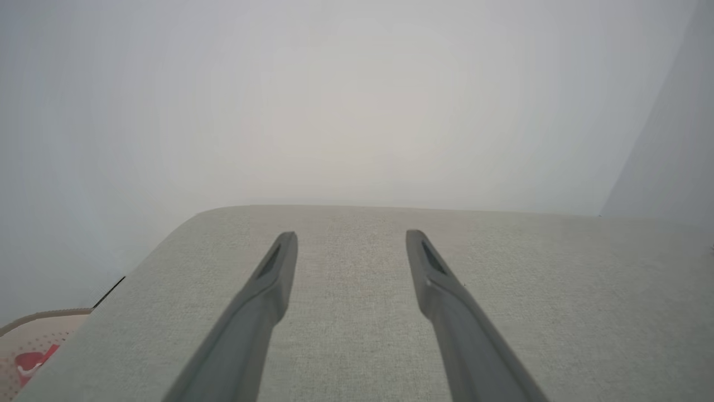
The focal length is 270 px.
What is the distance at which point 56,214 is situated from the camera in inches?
23.61

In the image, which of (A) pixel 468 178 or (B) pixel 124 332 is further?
(A) pixel 468 178

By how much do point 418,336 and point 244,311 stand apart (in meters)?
0.23

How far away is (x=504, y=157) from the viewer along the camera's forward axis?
0.66 m

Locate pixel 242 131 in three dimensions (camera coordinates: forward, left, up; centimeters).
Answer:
(61.1, 25.5, 14.0)

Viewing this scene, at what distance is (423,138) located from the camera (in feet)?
2.06

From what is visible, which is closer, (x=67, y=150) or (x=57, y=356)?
(x=57, y=356)

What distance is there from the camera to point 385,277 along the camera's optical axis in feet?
1.07

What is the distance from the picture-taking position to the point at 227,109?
1.935ft

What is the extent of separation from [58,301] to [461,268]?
0.91 metres

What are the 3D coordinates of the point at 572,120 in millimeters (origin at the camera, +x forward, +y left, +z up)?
(625, -502, 172)

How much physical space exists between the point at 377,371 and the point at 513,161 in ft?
2.00

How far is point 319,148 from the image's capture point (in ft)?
2.07

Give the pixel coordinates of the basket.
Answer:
(38, 335)

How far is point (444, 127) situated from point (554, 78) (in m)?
0.25

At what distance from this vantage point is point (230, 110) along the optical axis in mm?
591

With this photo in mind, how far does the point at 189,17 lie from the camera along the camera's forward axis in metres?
0.49

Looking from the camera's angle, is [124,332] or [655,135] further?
[655,135]
